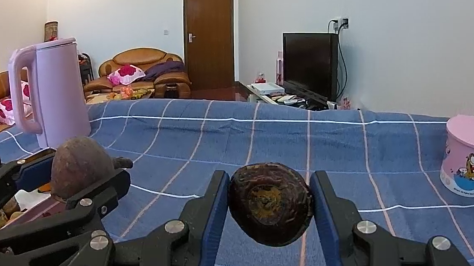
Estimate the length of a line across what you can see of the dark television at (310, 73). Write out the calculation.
Physical span ~ 47.6 cm
Endpoints: (310, 32), (310, 98)
Span in the image = 98 - 32 = 66 px
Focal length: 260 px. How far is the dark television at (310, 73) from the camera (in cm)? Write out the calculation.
Depth = focal length * physical span / span in the image = 260 * 47.6 / 66 = 187.5 cm
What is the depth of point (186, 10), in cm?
400.0
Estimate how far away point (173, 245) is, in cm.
6.7
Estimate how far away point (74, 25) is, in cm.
330.1
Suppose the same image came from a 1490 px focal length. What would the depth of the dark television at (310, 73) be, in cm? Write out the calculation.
Depth = focal length * physical span / span in the image = 1490 * 47.6 / 66 = 1074.6 cm
